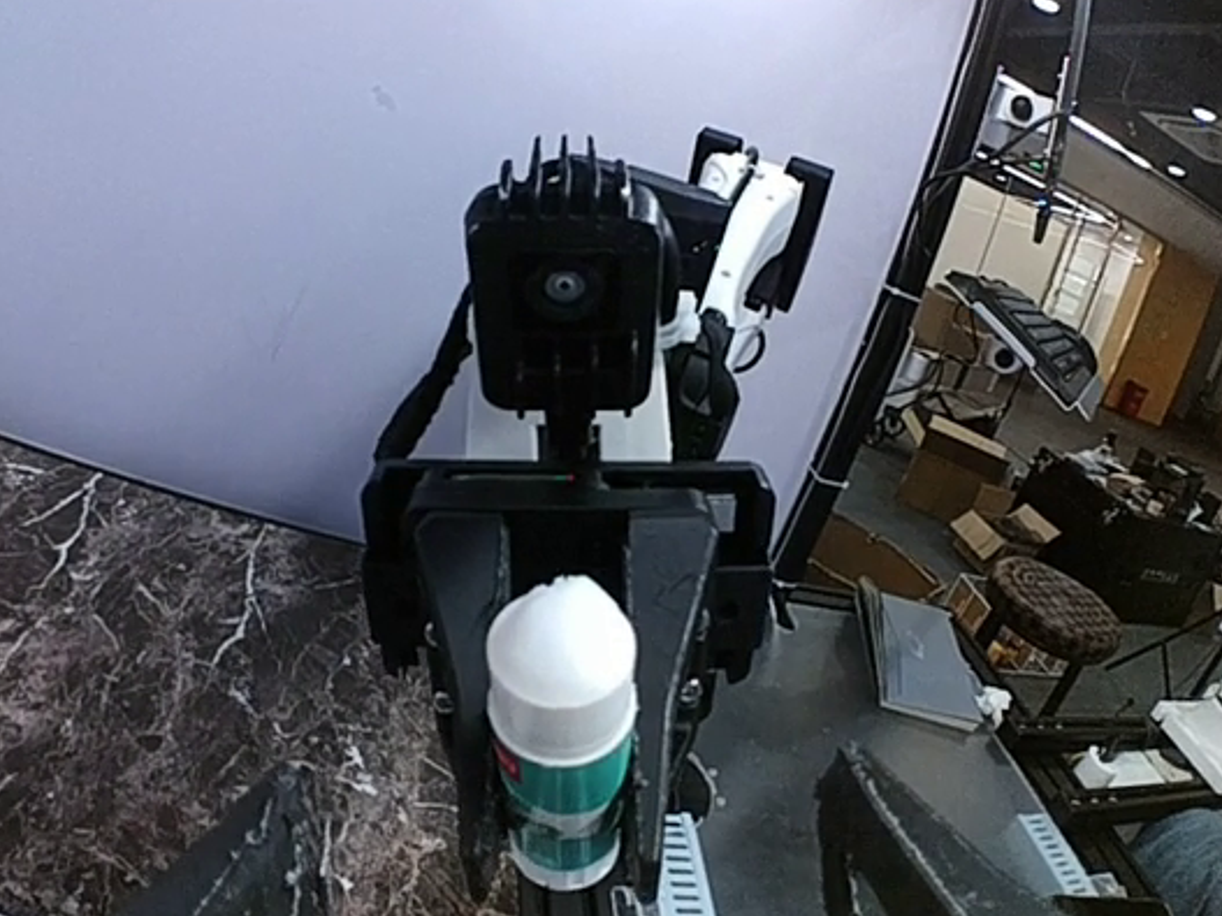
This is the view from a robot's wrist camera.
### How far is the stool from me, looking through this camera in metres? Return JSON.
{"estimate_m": 1.303}

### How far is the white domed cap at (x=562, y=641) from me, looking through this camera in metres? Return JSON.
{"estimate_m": 0.107}

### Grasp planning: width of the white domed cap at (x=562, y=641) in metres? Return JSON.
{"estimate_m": 0.021}

